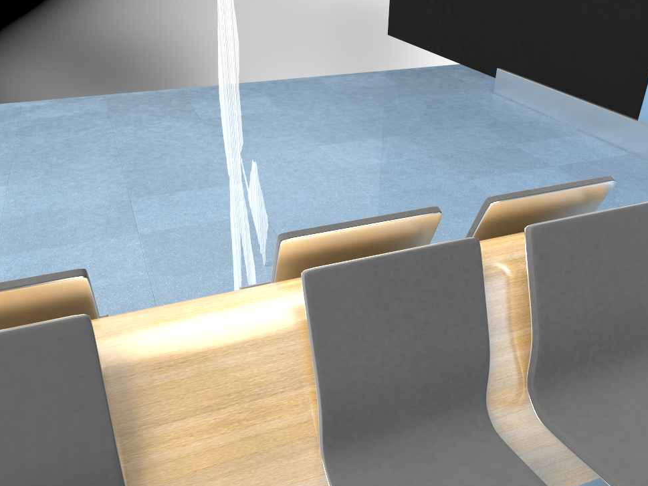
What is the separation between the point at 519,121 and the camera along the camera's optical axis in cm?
527

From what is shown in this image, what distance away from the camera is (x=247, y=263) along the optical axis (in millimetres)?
2722

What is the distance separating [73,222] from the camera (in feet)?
11.6

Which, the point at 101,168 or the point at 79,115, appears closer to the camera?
the point at 101,168

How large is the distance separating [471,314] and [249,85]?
16.9ft

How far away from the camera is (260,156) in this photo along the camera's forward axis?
4.48 meters

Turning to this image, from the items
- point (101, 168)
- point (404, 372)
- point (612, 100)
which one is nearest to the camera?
point (404, 372)

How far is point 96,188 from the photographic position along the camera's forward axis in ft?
12.9

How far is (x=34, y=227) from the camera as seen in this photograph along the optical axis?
3.47m

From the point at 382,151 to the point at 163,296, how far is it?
2322 mm

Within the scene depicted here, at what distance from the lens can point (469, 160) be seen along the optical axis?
4443mm

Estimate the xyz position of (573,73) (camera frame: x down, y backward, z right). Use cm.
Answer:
(-158, -551, 233)

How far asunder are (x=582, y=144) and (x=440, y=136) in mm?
1134

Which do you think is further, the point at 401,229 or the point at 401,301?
the point at 401,229

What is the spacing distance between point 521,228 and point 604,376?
1.70 ft

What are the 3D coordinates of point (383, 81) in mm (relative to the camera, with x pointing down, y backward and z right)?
(-1758, -6436, 647)

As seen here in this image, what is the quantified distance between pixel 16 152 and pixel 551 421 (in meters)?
4.28

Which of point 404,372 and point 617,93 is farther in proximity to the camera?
point 617,93

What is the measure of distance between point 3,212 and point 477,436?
10.5ft

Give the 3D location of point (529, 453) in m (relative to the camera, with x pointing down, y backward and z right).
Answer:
(0.64, -1.79, 0.63)

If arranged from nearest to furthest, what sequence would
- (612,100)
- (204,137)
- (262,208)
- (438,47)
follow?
(262,208), (204,137), (612,100), (438,47)

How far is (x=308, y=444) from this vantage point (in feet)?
5.02

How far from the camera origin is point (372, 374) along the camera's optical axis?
1.48 m
